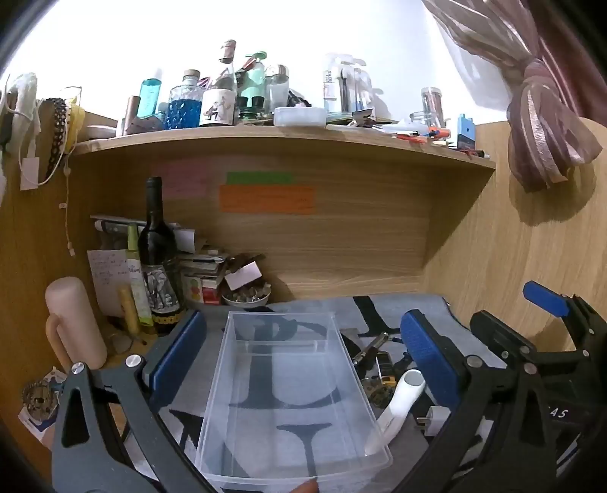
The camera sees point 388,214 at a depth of 544 millimeters.
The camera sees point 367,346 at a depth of 368 millimeters.
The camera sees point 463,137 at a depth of 353 millimeters.
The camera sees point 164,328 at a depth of 336 millimeters.
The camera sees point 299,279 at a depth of 560 millimeters.
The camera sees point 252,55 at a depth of 352 millimeters.
